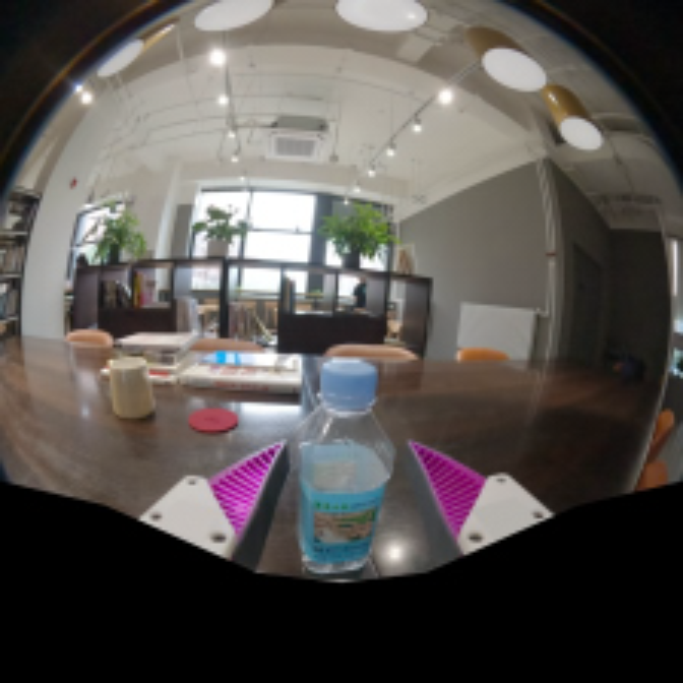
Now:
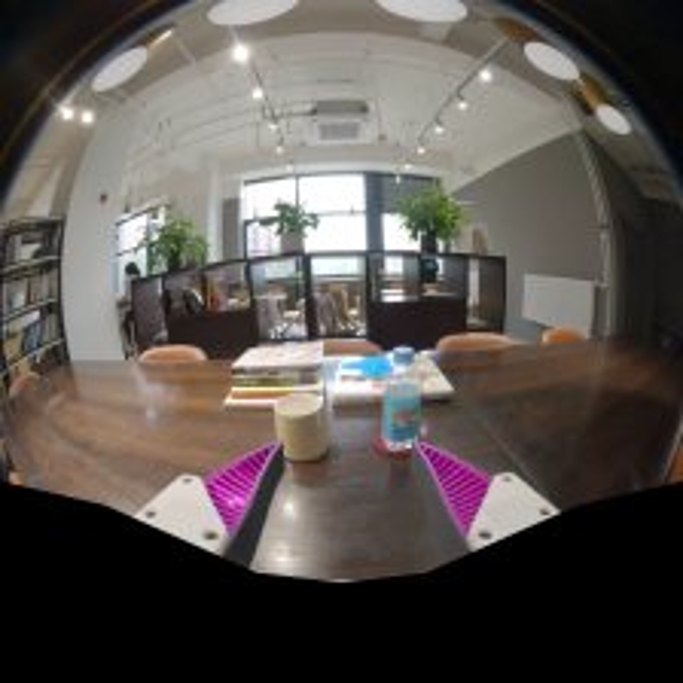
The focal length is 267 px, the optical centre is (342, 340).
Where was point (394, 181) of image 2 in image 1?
[342, 204]
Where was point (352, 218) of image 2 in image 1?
[296, 237]
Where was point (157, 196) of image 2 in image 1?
[120, 191]
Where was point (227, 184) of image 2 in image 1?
[185, 189]
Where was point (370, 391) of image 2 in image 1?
[217, 376]
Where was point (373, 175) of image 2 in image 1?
[323, 196]
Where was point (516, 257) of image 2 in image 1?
[455, 286]
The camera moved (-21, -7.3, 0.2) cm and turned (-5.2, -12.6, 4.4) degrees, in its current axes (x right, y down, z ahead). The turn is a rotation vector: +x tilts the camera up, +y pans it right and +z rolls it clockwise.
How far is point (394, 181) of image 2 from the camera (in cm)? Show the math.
In image 1: (342, 204)
Lens distortion: too large to triangulate
Depth ≈ 566.8 cm
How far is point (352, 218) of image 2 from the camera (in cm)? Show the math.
In image 1: (296, 237)
Lens distortion: too large to triangulate
Depth ≈ 592.8 cm
